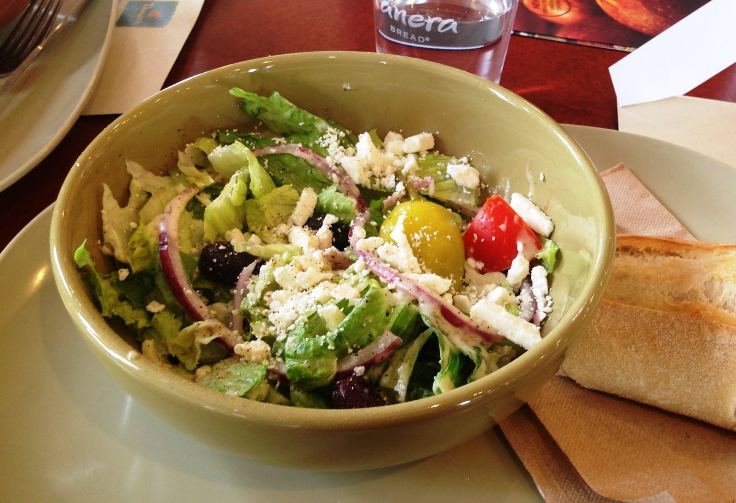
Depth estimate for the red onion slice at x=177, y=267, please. 24.8 centimetres.
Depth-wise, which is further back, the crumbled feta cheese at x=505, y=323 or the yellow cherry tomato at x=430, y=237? The yellow cherry tomato.
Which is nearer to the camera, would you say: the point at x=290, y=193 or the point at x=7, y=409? The point at x=7, y=409.
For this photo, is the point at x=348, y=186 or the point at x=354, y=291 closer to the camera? The point at x=354, y=291.
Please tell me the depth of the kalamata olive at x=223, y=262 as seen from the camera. 24.6 centimetres.
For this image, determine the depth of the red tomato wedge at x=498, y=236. 26.0 centimetres.
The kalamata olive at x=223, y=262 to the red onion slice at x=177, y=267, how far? 1.5 centimetres.
